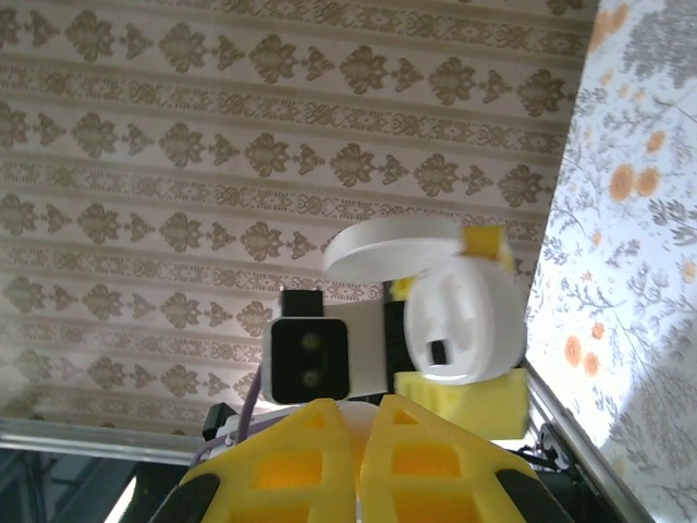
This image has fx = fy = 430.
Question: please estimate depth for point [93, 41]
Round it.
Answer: 63 cm

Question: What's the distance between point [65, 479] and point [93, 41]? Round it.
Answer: 408 cm

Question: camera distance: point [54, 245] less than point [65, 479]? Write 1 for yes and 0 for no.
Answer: 1

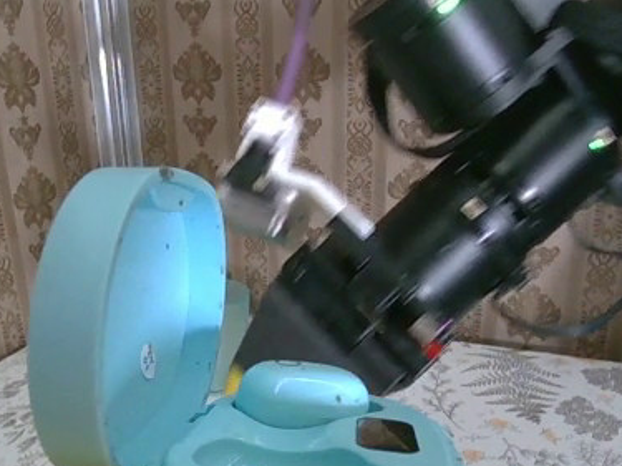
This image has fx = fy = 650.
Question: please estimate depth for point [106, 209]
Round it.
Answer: 8 cm

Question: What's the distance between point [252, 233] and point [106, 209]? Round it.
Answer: 21 cm

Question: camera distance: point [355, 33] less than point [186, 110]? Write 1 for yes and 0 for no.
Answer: 1

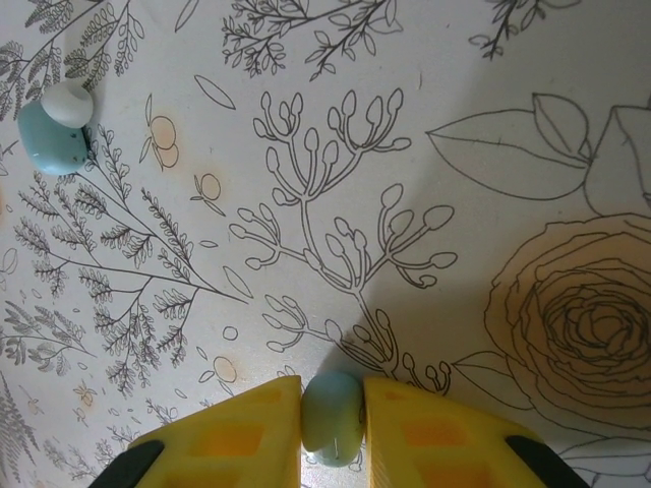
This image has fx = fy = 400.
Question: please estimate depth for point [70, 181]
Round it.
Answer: 13 cm

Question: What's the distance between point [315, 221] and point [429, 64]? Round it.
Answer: 4 cm

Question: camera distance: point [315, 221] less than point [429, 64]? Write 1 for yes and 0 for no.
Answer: 0

